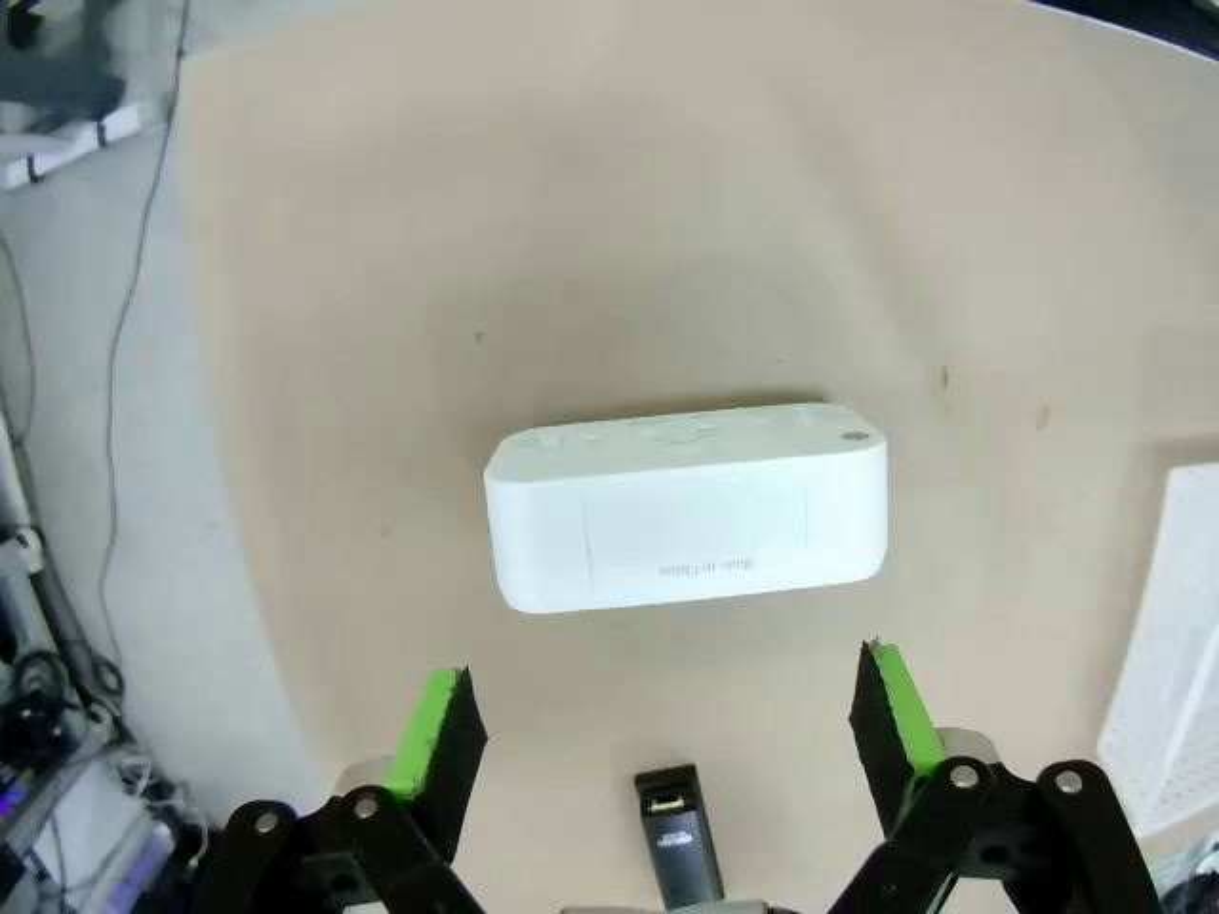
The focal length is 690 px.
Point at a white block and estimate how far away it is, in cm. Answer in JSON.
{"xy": [686, 503], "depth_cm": 21.2}
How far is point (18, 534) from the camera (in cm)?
125.1
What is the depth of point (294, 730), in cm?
145.9
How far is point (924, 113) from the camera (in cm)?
23.6
